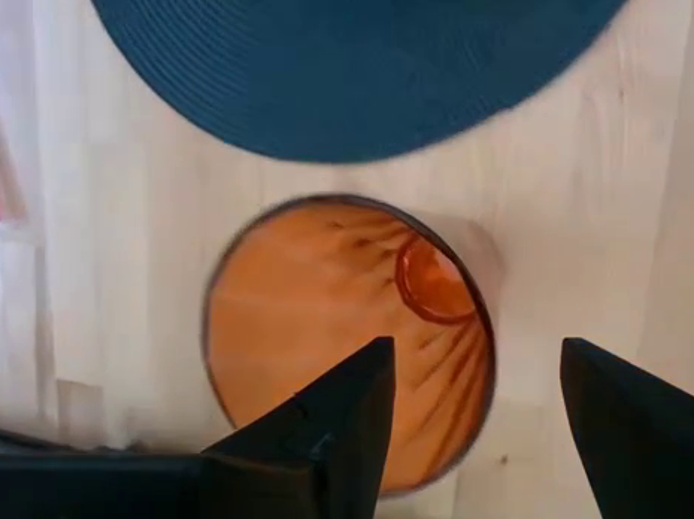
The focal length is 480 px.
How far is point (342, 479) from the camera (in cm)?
7.2
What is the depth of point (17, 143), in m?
0.356
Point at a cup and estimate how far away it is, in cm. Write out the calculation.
Location: (342, 336)
Opposite edges: (216, 272), (490, 398)
Span in pixels = sqrt((490 - 216)^2 + (398 - 272)^2) = 302 px
Physical span ≈ 19.9 cm
Distance from the camera = focal length * physical span / span in pixels = 480 * 19.9 / 302 = 31.6 cm
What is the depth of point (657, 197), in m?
0.258
